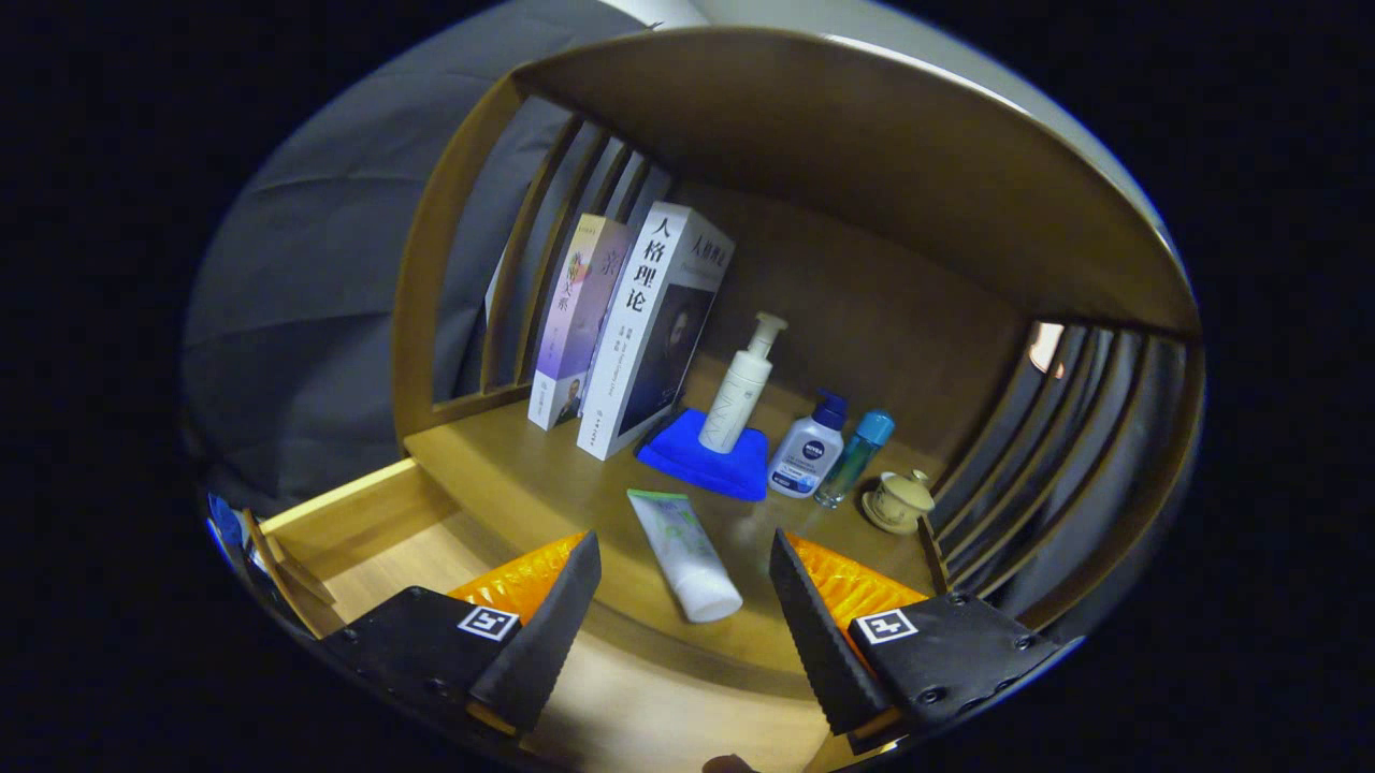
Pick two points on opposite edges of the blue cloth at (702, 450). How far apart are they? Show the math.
Actual size ≈ 12.2 cm
Edge pixels: (656, 435), (766, 471)
Size in the image = √((766 - 656)² + (471 - 435)²) = 116 px
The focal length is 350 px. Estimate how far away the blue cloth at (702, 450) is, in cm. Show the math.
Depth = focal length · actual size / size in the image = 350 · 12.2 / 116 = 36.8 cm
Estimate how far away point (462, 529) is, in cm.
28.8
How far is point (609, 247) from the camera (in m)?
0.273
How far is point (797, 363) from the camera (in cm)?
42.6
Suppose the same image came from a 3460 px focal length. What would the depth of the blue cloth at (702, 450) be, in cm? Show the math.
Depth = focal length · actual size / size in the image = 3460 · 12.2 / 116 = 363.9 cm
